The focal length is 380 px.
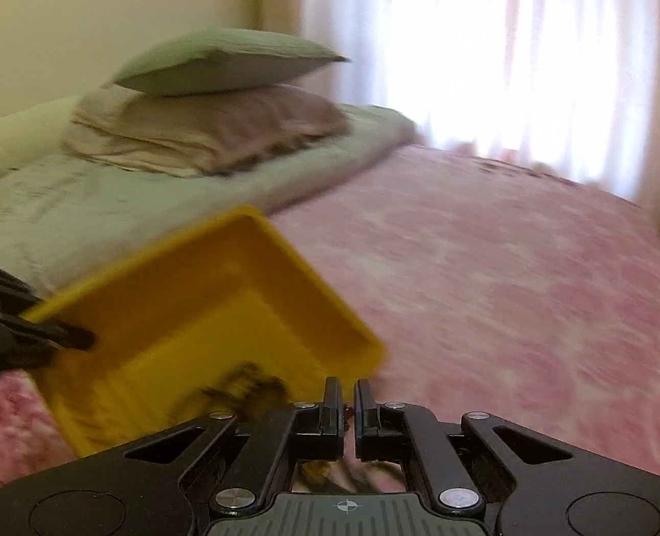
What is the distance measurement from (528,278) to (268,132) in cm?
56.2

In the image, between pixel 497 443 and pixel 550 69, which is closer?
pixel 497 443

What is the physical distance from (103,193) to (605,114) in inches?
71.42

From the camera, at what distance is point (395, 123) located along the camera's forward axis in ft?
3.82

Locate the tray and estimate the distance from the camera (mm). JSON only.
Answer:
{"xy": [225, 291], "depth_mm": 387}

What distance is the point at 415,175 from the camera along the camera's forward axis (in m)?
0.98

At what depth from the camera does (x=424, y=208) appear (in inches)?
31.29

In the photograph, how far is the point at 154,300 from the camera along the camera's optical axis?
1.083 feet

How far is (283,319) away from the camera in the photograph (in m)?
0.39

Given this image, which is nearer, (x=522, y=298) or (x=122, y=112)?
(x=522, y=298)

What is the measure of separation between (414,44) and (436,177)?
1.08 metres

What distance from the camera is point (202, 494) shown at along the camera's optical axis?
64 millimetres

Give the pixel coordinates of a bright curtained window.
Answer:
(501, 46)

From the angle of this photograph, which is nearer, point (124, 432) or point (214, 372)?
point (124, 432)

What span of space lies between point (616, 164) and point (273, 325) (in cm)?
172.6

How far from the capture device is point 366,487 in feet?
0.85

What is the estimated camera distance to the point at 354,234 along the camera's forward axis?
0.67m

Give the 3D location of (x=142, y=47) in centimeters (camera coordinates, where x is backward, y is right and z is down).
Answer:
(-150.1, -93.7, -111.1)

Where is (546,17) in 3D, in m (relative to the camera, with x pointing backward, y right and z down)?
(-1.198, 0.917, -1.125)
